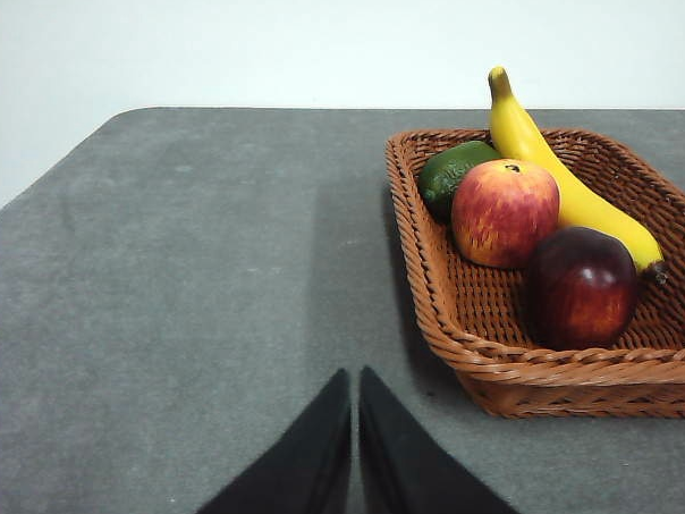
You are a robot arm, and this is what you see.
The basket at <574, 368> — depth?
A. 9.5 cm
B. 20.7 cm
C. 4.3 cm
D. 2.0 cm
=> B
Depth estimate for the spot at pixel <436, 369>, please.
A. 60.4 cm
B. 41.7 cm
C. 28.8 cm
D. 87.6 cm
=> C
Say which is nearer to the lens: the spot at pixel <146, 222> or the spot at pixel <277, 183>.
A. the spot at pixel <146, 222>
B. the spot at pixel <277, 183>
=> A
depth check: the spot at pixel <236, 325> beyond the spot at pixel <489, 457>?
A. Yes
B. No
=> A
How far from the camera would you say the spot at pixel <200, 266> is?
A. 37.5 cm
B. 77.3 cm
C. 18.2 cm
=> A
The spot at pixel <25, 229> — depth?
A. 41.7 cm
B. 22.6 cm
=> A
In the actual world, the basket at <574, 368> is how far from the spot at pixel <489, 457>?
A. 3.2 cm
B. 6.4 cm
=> B
